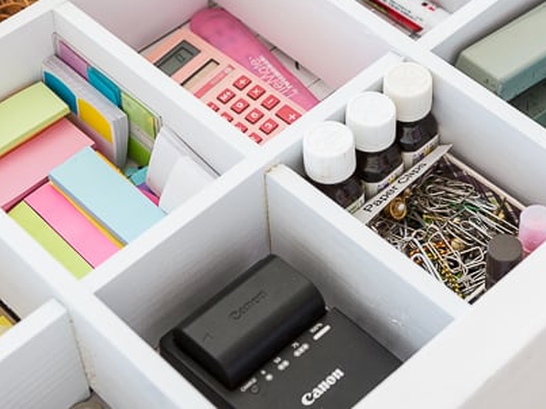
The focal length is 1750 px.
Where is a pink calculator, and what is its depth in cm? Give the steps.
Pixel: (224, 84)
Edges: (159, 41), (287, 125)
Size in pixels = √((287 − 159)² + (125 − 41)²) = 153 px
Physical size ≈ 8.9 cm
Distance = focal length × physical size / size in pixels = 1750 × 8.9 / 153 = 101.8 cm
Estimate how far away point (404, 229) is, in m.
0.950
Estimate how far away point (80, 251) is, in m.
0.930
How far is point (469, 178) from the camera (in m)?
0.962
